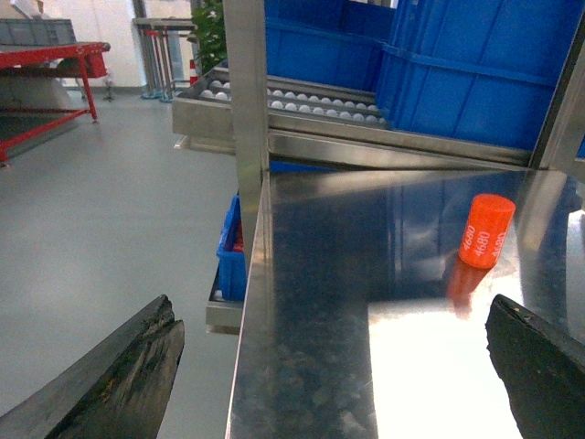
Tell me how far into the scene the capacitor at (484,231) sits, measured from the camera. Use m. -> Looks like 0.44 metres.
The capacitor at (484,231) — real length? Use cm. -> around 9 centimetres
